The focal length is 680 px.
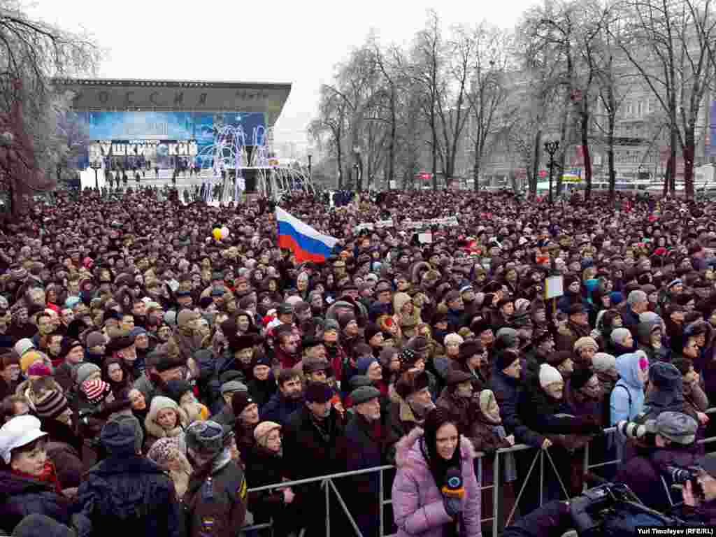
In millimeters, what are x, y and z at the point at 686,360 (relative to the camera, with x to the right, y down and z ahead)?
(2703, 755, 5621)

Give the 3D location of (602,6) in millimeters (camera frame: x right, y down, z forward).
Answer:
(11122, -11918, 31141)

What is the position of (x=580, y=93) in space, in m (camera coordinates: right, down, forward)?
(9.47, -7.47, 29.17)

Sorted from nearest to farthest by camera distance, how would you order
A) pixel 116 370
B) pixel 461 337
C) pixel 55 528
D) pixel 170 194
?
pixel 55 528
pixel 116 370
pixel 461 337
pixel 170 194

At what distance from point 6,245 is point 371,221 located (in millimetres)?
10692

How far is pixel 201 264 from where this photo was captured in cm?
1287

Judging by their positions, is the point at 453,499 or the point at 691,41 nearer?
the point at 453,499

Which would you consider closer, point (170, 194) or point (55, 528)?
point (55, 528)

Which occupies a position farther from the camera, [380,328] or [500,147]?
[500,147]

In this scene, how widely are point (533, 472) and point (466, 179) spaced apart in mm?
75193

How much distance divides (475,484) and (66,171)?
6271cm

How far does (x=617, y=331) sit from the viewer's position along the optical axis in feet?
21.2

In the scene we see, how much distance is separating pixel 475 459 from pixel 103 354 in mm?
3911

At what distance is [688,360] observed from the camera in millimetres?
5695

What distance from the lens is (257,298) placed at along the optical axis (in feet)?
32.7

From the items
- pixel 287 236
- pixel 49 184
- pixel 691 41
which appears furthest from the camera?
pixel 691 41

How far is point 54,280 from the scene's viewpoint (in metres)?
11.2

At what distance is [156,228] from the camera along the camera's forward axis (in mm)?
19859

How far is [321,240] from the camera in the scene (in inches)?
512

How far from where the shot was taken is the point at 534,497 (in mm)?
4984

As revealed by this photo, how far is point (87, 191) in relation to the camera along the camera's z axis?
4562cm

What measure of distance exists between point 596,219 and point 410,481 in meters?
18.2

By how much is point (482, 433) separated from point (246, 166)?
5071 centimetres
